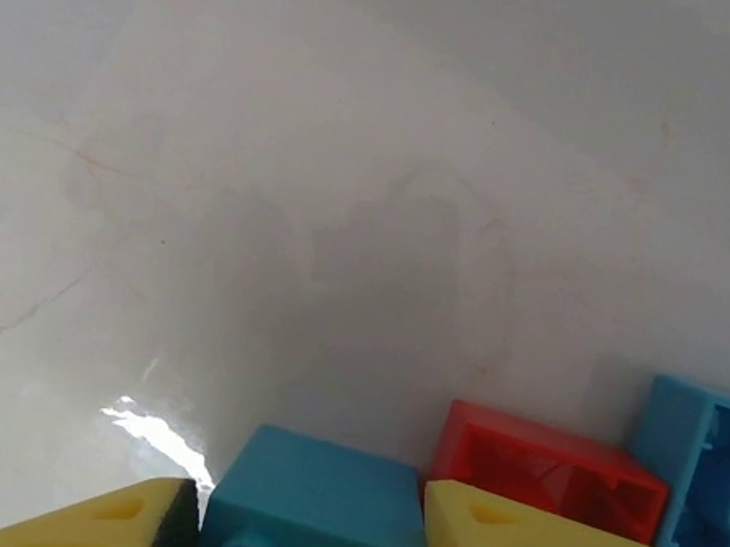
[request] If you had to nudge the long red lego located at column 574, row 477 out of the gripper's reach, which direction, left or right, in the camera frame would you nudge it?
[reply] Right
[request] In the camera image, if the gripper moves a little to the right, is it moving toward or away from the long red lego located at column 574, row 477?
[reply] Toward
